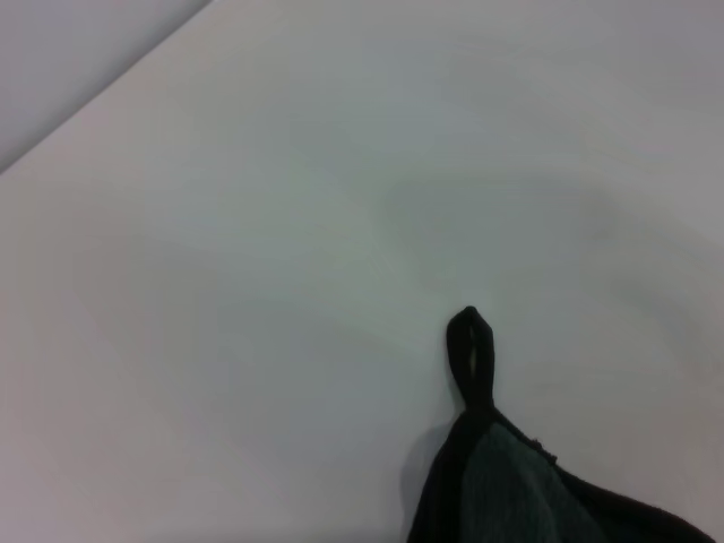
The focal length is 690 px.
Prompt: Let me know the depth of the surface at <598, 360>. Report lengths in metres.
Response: Around 0.262 m.

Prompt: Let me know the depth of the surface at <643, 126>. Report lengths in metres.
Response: Around 0.333 m.

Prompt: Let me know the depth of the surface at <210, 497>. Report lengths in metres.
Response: Around 0.232 m.

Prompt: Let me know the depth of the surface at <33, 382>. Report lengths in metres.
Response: Around 0.254 m.

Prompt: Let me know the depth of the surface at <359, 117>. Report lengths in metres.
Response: Around 0.334 m.

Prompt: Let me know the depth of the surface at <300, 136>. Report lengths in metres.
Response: Around 0.327 m.

